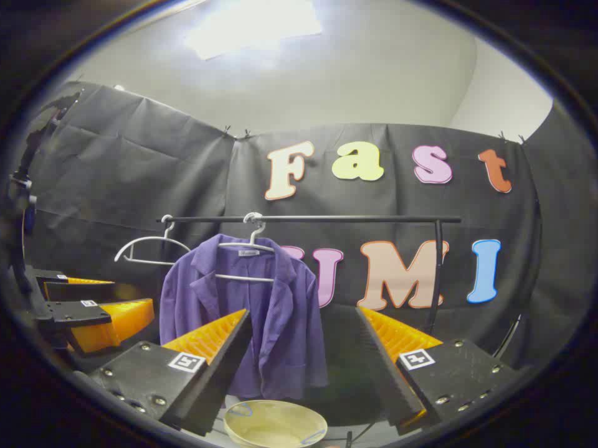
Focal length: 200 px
(1) Estimate depth: the black rail at <313, 219>. Reply in plain English.
Solution: It's 48.3 cm away.
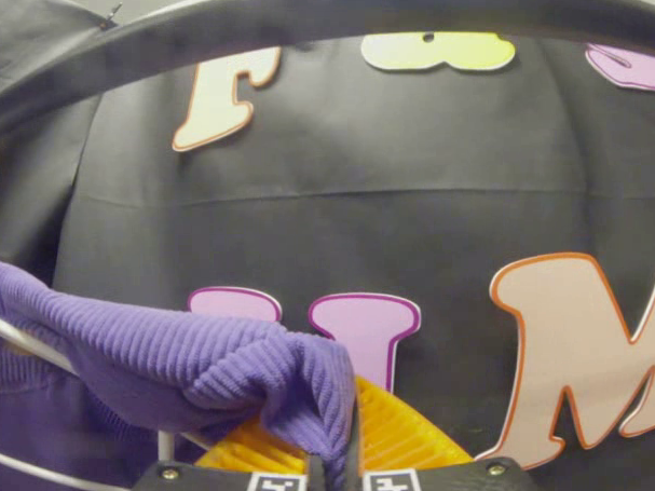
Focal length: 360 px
(2) Estimate depth: the spot at <581, 323>. Reply in plain English.
Solution: It's 27.4 cm away.
